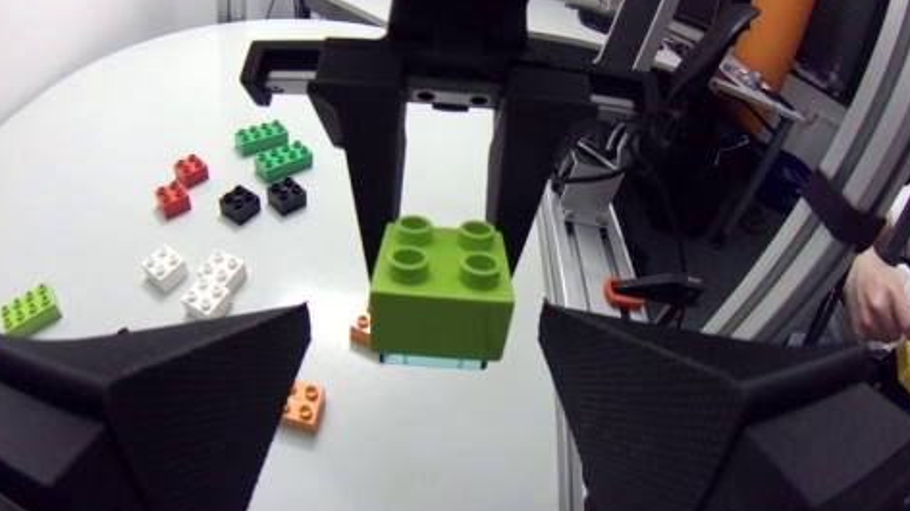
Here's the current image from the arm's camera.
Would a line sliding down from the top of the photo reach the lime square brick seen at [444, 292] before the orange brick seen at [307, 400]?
yes
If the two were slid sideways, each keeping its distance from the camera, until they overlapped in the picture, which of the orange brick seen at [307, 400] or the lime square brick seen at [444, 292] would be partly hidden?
the orange brick
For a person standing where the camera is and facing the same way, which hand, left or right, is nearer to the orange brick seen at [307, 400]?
left
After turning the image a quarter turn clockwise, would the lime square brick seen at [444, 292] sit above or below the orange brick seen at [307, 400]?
below
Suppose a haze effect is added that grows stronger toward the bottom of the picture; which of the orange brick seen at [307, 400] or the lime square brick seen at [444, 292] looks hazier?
the orange brick
